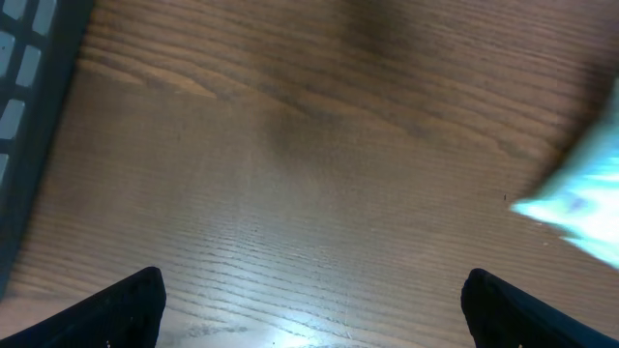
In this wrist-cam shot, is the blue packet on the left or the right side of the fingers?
right

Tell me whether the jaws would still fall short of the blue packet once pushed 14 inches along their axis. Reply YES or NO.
NO.

